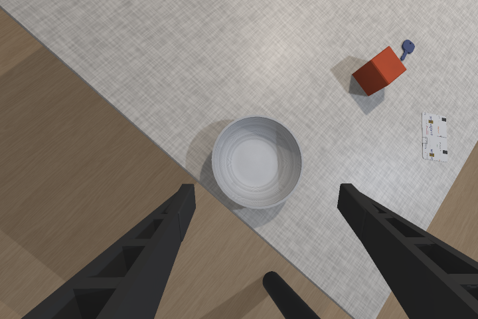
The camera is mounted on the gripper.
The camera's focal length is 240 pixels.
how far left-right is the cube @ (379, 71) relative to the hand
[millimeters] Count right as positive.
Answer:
193
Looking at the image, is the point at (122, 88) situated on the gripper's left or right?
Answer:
left
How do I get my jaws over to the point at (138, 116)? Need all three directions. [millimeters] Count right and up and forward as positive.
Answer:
(-157, 6, 220)
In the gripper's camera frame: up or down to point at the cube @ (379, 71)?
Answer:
up
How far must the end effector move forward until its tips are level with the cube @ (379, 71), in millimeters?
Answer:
276
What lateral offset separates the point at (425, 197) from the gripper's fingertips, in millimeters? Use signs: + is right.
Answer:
297
